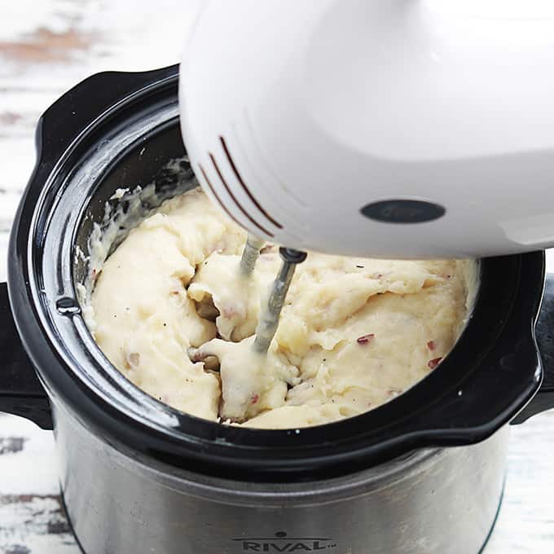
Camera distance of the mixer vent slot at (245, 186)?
From the lens, the mixer vent slot at (245, 186) is about 64.0 cm away.
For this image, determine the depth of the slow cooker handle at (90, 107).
The photo places the slow cooker handle at (90, 107) at a depth of 79.9 cm.
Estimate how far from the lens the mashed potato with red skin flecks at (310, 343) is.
The distance between the lens and the mashed potato with red skin flecks at (310, 343) is 80.1 cm.
